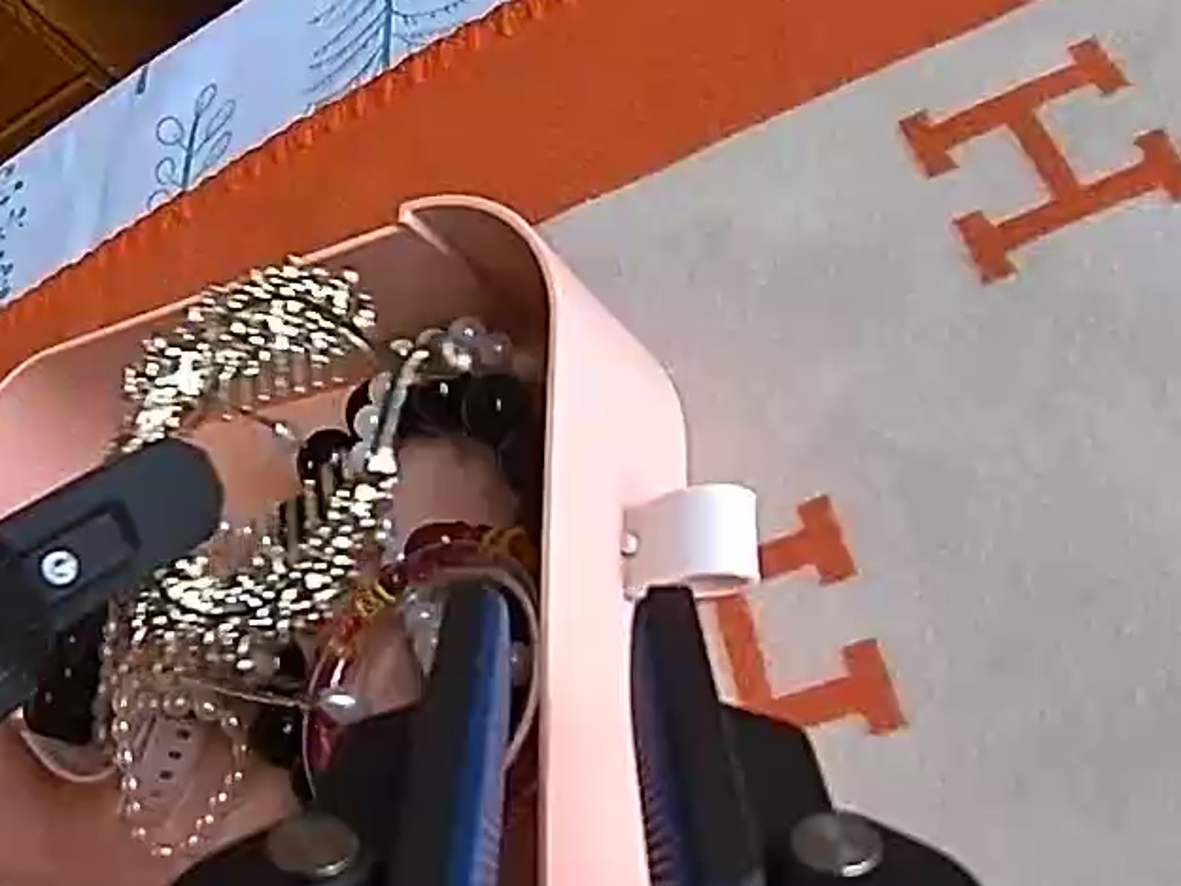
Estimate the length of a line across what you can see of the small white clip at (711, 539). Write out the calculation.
Physical size ≈ 2.0 cm
Edges: (632, 542), (761, 538)
Size in the image = √((761 − 632)² + (542 − 538)²) = 129 px
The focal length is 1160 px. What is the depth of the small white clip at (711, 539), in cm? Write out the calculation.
Distance from the camera = focal length × physical size ÷ size in the image = 1160 × 2.0 ÷ 129 = 18.0 cm
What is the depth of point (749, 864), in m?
0.08
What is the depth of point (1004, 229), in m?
0.20
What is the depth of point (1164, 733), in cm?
15.0
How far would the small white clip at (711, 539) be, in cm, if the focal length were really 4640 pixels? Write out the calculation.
Distance from the camera = focal length × physical size ÷ size in the image = 4640 × 2.0 ÷ 129 = 71.9 cm
